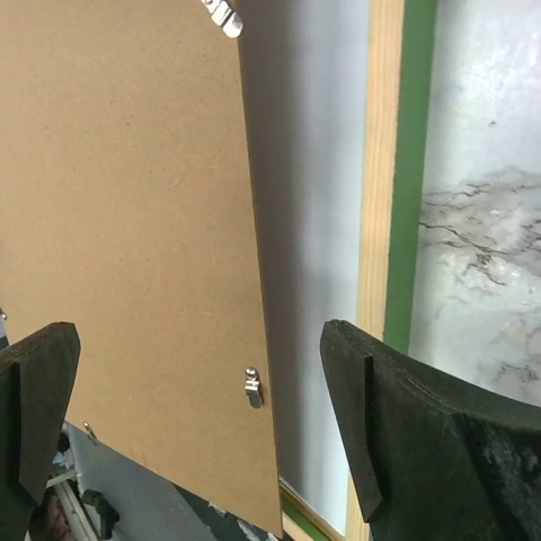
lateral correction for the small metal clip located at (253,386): right
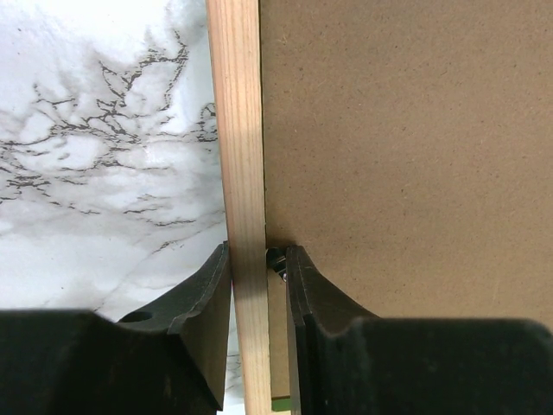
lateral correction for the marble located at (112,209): left
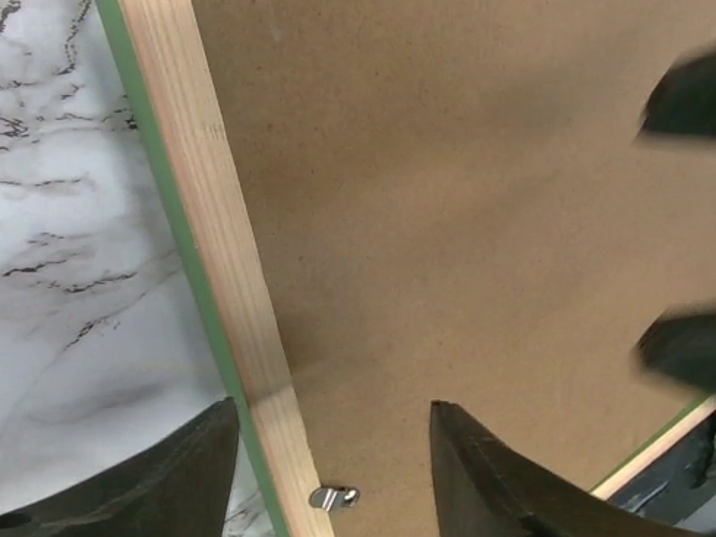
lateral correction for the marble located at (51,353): left
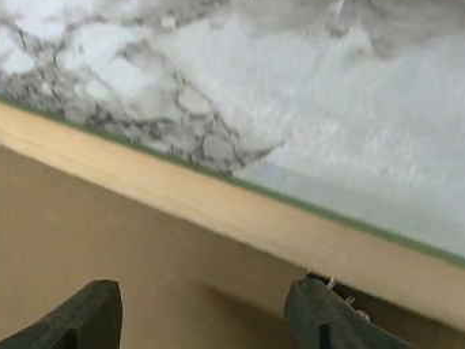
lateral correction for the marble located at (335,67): right
